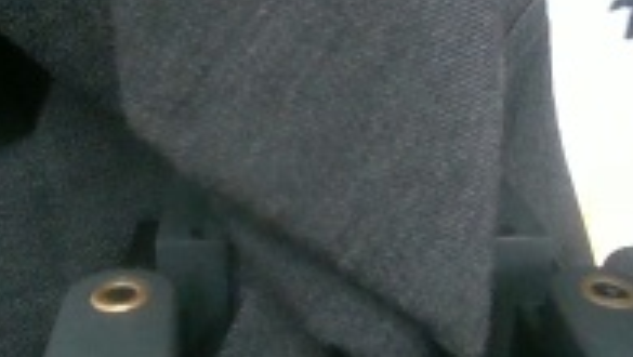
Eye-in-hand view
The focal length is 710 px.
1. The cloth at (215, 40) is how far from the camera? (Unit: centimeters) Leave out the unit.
7.6
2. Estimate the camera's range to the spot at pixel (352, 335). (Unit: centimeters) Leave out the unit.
8.2
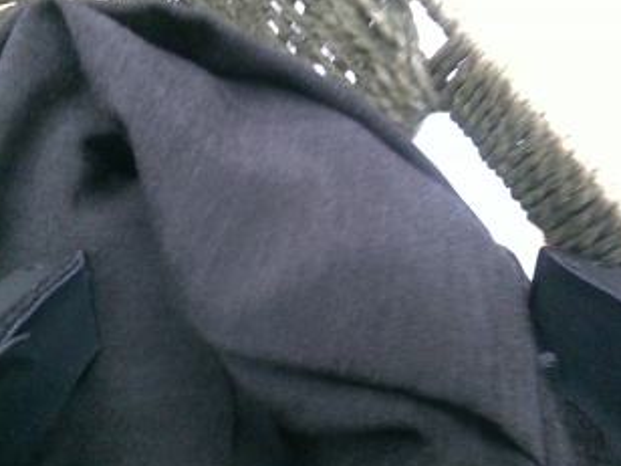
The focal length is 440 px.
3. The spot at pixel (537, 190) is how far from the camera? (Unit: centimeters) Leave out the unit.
9.1
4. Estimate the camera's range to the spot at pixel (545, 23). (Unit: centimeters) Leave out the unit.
27.0
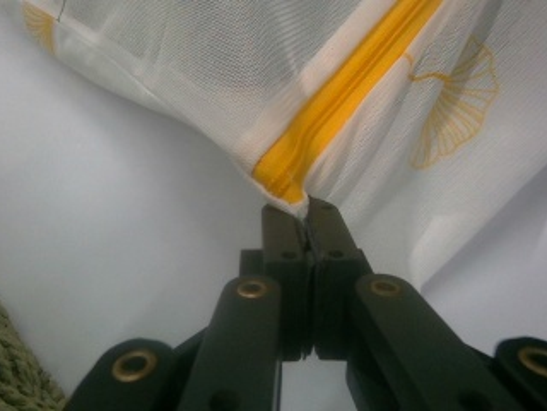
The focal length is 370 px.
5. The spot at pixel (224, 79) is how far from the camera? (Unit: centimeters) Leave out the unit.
10.4
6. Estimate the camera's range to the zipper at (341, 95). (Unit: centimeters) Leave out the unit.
9.6
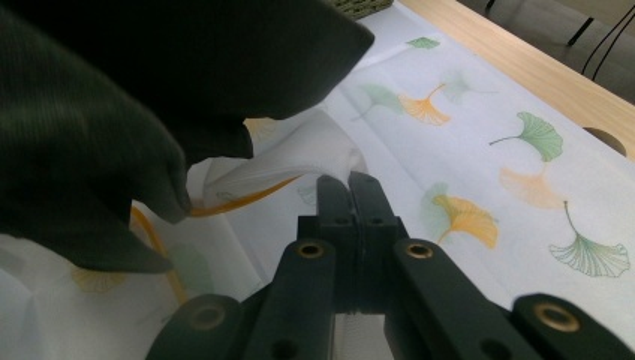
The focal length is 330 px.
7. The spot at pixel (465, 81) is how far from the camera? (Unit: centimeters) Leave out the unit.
34.2
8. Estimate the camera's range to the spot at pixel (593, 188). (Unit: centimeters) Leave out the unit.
26.9
